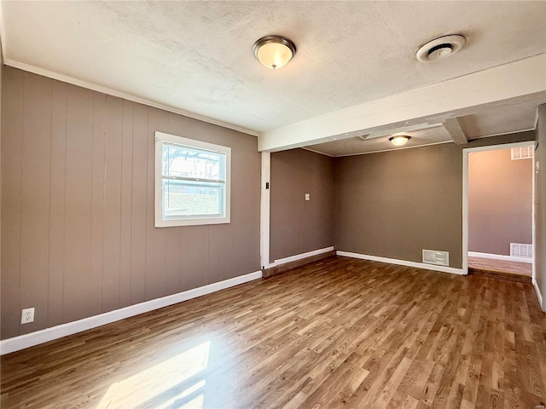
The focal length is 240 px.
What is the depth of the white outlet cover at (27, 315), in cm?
216.4
